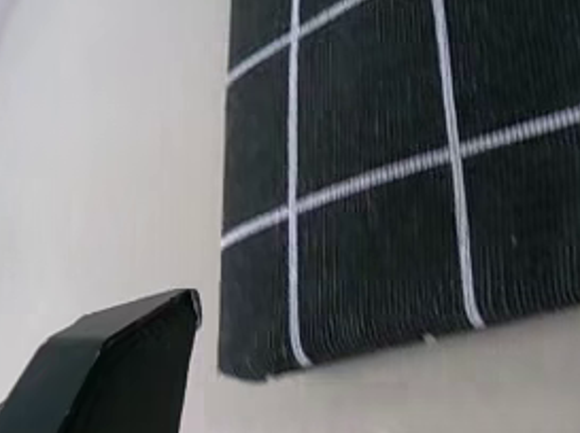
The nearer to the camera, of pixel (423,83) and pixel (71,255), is pixel (423,83).
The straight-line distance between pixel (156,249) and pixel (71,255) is 1.2 in.
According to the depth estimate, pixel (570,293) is 4.9 in from the camera.
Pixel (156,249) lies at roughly 7.5 in from the camera.
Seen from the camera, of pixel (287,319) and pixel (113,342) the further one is pixel (287,319).
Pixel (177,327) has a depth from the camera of 3.9 in.
